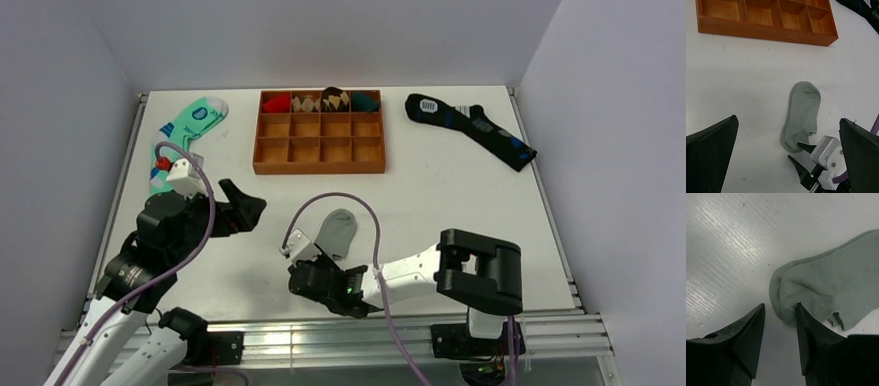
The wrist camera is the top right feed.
Input: left or right of the jaws: the compartmented wooden tray @ [764, 33]
Output: Left.
Input: Question for the scene: gripper goes 20 inches ahead in its facing direction — is the compartmented wooden tray @ [764, 33] still beyond it? Reply YES or NO.
Output: NO.
